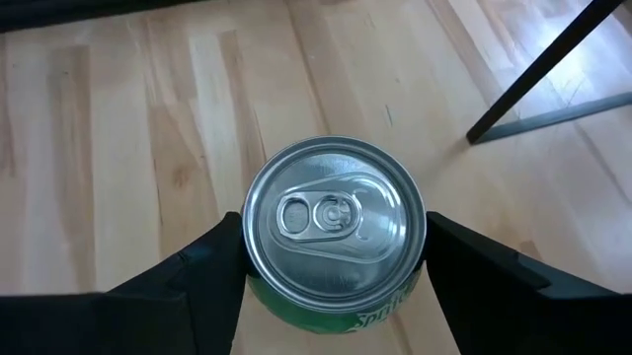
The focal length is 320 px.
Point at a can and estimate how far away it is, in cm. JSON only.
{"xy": [334, 213], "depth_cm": 9.5}
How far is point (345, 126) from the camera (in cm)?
26.8
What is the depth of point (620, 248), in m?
0.237
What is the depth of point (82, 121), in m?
0.259
